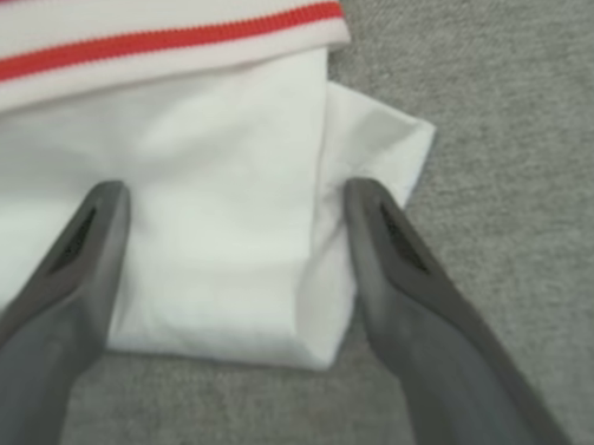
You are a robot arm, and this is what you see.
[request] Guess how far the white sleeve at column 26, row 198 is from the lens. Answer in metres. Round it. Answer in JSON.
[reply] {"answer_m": 0.10}
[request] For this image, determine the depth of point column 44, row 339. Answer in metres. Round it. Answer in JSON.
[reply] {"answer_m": 0.07}
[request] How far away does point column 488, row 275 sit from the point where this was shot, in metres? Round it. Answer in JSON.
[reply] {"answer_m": 0.10}
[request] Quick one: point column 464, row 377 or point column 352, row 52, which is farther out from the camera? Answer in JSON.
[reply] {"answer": "point column 352, row 52"}
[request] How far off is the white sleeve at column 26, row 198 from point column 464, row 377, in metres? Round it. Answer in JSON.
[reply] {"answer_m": 0.07}
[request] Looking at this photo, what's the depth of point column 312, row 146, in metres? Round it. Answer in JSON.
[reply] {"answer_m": 0.10}
